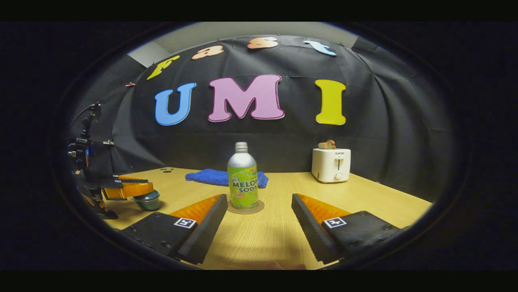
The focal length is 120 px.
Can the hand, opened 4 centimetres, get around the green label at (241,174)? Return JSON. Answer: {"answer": false}
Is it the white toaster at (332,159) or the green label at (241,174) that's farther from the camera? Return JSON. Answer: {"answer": "white toaster"}
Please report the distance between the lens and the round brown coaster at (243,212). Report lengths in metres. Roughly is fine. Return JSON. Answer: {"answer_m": 0.24}
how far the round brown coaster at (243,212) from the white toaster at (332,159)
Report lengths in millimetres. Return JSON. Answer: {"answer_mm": 345}
